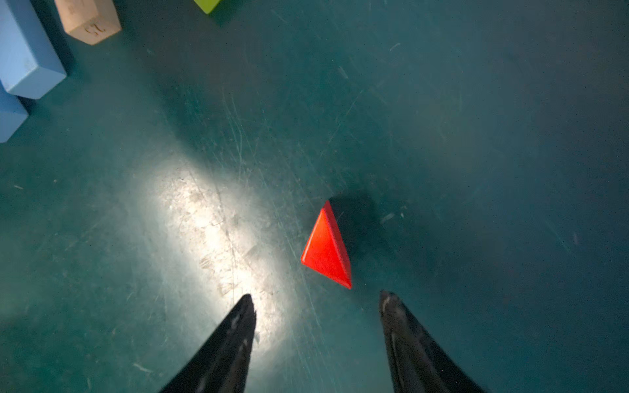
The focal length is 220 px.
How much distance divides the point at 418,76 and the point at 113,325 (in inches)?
9.70

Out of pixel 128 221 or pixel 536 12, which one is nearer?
pixel 536 12

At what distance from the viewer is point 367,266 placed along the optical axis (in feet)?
0.425

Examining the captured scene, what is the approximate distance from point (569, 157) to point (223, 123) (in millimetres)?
194

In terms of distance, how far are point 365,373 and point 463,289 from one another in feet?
0.244

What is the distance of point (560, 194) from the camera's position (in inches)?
4.65

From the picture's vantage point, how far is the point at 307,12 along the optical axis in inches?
5.09

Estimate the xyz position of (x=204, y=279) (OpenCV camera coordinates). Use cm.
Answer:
(-7.0, 5.3, 14.2)

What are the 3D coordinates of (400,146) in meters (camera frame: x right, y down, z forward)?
(0.051, -0.024, 0.126)

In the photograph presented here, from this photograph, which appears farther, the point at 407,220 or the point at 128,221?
the point at 128,221

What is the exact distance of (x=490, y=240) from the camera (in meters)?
0.122

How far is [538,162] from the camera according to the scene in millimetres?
119

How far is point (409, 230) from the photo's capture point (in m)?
0.127

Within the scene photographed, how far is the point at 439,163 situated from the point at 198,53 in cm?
15.7

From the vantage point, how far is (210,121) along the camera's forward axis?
13.8 cm

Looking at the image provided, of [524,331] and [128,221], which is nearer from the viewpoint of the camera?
[524,331]

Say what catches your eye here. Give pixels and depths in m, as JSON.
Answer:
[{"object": "small red wooden triangle", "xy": [326, 251], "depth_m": 0.105}]

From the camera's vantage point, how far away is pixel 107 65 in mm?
144
